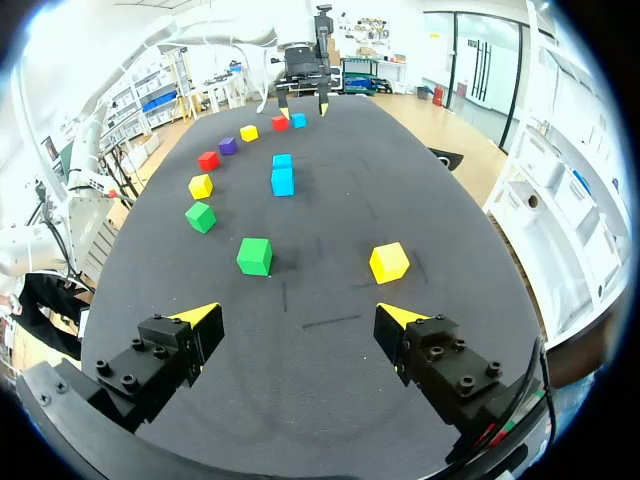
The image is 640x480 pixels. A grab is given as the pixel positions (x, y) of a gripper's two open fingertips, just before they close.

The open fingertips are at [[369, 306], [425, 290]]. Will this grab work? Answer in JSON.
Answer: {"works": false, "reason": "misses"}

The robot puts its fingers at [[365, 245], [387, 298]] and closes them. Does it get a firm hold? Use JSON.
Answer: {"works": true}

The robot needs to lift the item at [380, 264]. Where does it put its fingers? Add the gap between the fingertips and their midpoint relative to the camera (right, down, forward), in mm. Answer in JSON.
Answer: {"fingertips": [[356, 262], [413, 269]], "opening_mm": 68, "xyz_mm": [89, 37, 221]}

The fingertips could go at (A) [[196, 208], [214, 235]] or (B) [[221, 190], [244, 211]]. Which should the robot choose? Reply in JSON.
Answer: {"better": "A", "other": "misses"}

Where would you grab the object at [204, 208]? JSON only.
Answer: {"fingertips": [[188, 238], [215, 205]]}

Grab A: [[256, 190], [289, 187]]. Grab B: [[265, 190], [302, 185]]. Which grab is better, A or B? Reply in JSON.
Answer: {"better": "B", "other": "finger_hits_object"}

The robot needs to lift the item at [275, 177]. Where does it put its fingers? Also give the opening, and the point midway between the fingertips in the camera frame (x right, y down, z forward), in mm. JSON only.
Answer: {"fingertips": [[267, 187], [301, 185]], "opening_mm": 52, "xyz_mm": [-33, -72, 322]}

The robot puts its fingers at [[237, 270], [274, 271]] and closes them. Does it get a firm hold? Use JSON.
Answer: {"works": true}

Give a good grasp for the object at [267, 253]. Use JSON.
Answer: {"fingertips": [[235, 257], [283, 263]]}

